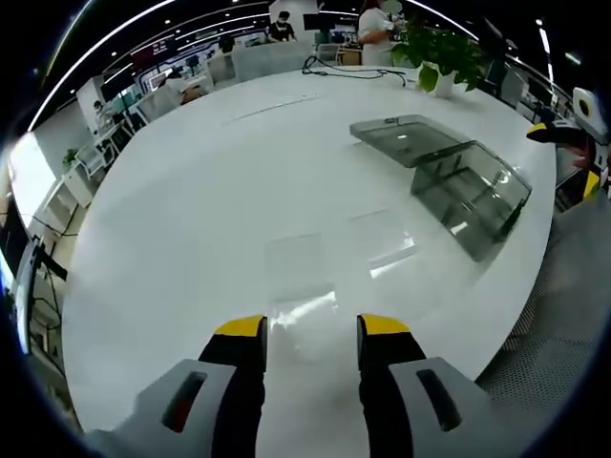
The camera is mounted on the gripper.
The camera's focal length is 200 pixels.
[request] between the spot at 250,143 and the spot at 315,114 which is further from camera
[reply] the spot at 315,114
[request] distance from camera to the spot at 283,76 in mm? A rough figure will do.
[reply] 713 mm
[request] Tell me the distance from the camera to the spot at 258,65. Give it in mm. A rough figure will do.
[reply] 778 mm
[request] Can you tell how far the spot at 335,350 is from the camera in mm? A rough figure will do.
[reply] 121 mm
